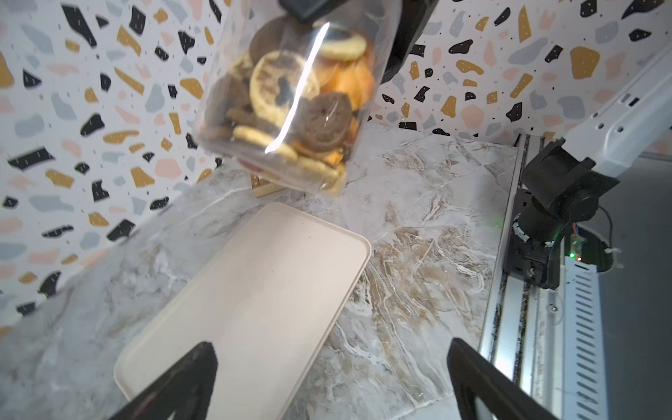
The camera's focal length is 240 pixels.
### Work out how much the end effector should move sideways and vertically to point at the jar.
The move is 0.6in to the left and 3.7in up.

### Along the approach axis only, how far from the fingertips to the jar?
2.1in ahead.

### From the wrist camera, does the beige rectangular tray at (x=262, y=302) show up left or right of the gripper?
Easy: left.

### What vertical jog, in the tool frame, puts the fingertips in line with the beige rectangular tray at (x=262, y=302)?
For the arm to point straight at the beige rectangular tray at (x=262, y=302), its up/down shift in the gripper's frame is 8.0in down.

